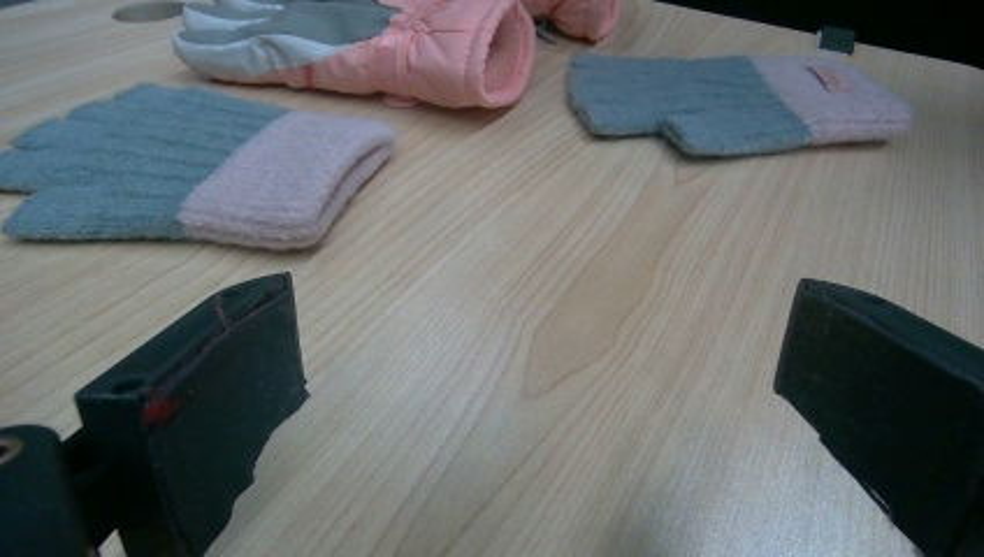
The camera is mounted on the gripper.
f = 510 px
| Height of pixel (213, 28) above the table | 1.0 in. |
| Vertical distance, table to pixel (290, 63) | 0.7 in. |
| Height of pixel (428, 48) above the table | 1.4 in. |
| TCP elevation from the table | 1.5 in. |
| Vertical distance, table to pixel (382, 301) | 0.0 in. |
